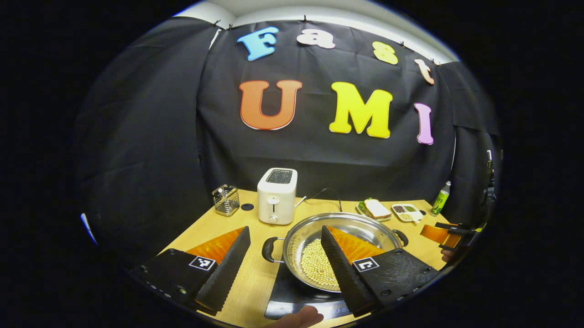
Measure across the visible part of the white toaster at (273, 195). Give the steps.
True span ~ 11.3 cm
Edges: (257, 195), (295, 197)
Span in the image = sqrt((295 - 257)**2 + (197 - 195)**2) = 38 px
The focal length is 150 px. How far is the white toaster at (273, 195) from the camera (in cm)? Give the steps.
Distance = focal length * true span / span in the image = 150 * 11.3 / 38 = 44.6 cm
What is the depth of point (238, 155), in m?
0.691
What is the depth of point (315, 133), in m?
0.651
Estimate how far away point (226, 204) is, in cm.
43.8
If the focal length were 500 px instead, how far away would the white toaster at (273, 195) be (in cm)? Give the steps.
Distance = focal length * true span / span in the image = 500 * 11.3 / 38 = 148.7 cm
